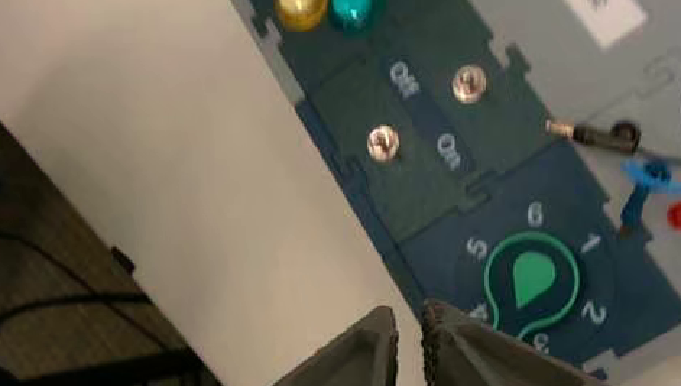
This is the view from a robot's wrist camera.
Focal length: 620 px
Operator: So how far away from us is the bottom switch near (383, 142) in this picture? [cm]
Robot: Approximately 32.4 cm.
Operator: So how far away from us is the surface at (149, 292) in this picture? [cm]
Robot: Approximately 47.7 cm.
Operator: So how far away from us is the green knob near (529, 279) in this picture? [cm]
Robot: Approximately 26.8 cm.
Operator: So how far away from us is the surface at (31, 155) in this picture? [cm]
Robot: Approximately 54.5 cm.
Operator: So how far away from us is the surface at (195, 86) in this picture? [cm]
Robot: Approximately 48.3 cm.
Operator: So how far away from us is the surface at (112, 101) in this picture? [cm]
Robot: Approximately 51.6 cm.
